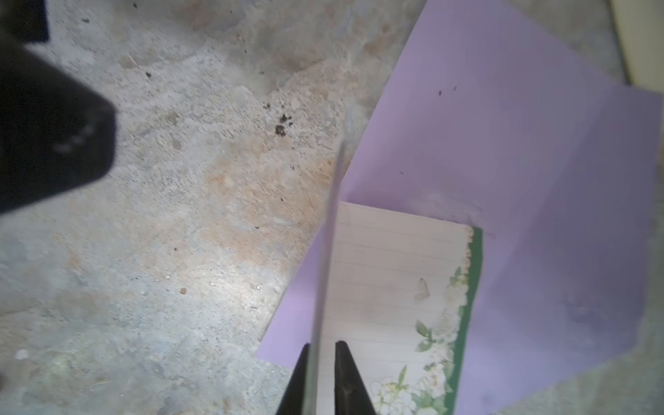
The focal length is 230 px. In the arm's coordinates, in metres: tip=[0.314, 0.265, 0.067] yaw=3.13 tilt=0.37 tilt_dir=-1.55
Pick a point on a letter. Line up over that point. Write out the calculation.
Letter: pixel (395, 273)
Where the gripper would land: (318, 307)
Gap right in the picture ≈ 0.045 m
Gap up in the picture ≈ 0.020 m
Picture right, in the arm's axes = (cos(yaw), sin(yaw)) = (cos(3.13), sin(3.13)) = (-1.000, 0.012)
Picture up, in the arm's axes = (-sin(yaw), cos(yaw)) = (-0.012, -1.000)
Move = gap right × picture right + gap up × picture up = 0.045 × (-1.000, 0.012) + 0.020 × (-0.012, -1.000) = (-0.045, -0.019) m
Target = tip + move = (0.314, 0.265) + (-0.045, -0.019) = (0.269, 0.246) m
Distance to move = √((-0.045)² + (-0.019)²) = 0.049 m
Already lined up (within 0.02 m)? 0.049 ≥ 0.02, so no
